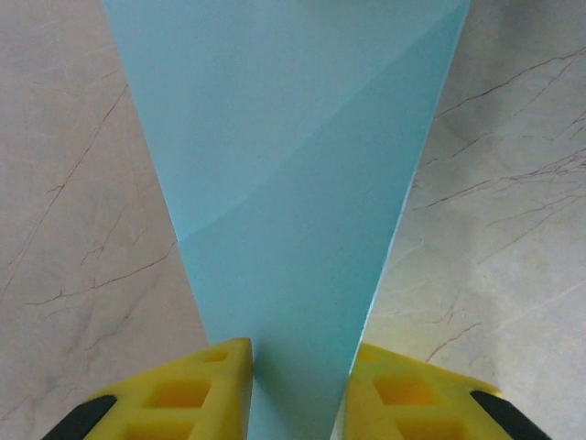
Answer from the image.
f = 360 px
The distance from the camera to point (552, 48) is 9.5 cm.
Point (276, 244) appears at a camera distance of 10.9 cm.
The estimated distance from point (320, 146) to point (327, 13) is 4.2 cm.
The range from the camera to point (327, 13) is 11.0 cm.
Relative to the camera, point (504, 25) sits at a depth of 9.9 cm.
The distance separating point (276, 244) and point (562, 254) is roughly 7.6 cm.
